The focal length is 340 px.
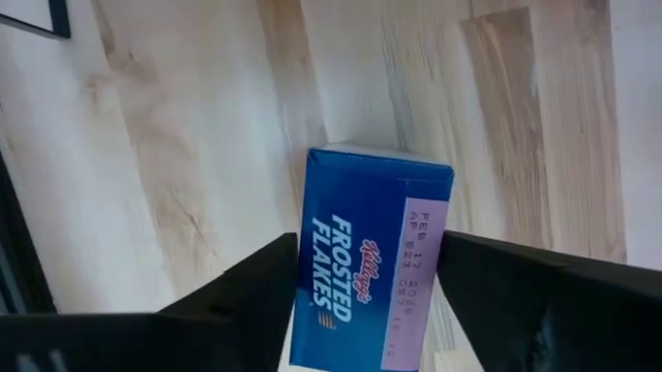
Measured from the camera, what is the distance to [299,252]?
0.104m

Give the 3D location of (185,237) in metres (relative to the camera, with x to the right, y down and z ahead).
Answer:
(-0.104, 0.034, 0.234)

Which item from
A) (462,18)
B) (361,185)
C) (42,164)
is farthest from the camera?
(42,164)

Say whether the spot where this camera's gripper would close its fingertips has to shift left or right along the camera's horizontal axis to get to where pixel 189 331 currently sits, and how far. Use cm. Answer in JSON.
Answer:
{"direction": "left", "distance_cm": 3.0}

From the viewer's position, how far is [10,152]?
23.4 centimetres

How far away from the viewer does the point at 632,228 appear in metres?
0.210

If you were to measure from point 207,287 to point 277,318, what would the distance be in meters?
0.021

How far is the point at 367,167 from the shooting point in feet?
0.316

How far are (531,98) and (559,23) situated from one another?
0.045 meters

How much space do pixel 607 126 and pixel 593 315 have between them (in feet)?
0.691

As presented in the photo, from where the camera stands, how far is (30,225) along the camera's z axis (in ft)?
0.793

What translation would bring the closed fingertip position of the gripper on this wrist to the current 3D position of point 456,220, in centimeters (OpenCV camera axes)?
(7.1, 0.2, 11.0)

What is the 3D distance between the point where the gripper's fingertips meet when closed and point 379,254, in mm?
9

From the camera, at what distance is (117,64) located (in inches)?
8.68

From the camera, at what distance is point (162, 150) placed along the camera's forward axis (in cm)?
22.6

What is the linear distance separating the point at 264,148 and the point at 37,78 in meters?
0.163

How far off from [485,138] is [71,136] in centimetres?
27.8

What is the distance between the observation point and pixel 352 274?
103 millimetres

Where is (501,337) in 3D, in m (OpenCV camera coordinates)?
(0.036, 0.032, 0.071)

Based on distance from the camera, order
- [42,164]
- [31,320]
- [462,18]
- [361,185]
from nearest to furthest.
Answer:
[31,320] < [361,185] < [462,18] < [42,164]

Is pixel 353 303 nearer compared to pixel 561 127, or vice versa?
pixel 353 303

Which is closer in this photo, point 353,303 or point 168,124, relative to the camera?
point 353,303

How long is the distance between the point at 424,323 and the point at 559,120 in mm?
173

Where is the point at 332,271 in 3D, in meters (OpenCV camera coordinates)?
(0.000, 0.025, 0.104)

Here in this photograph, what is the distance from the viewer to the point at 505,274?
7.1 cm

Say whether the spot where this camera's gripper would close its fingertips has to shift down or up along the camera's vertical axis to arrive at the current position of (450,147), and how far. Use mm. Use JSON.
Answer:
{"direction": "up", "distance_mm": 46}
